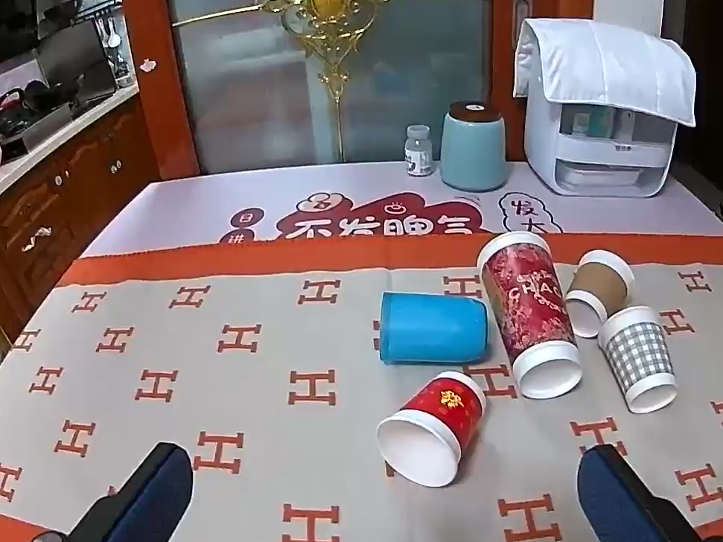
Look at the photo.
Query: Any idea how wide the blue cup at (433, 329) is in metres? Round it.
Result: 0.07 meters
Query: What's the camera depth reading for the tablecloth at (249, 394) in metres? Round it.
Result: 0.44 meters
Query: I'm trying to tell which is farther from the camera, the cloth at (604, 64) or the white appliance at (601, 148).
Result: the white appliance
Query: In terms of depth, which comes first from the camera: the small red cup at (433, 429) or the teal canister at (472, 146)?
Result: the small red cup
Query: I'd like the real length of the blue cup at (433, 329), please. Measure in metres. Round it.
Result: 0.11 meters
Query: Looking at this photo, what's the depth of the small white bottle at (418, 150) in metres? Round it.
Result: 0.78 meters
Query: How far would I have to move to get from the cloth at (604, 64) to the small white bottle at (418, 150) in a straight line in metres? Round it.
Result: 0.36 meters
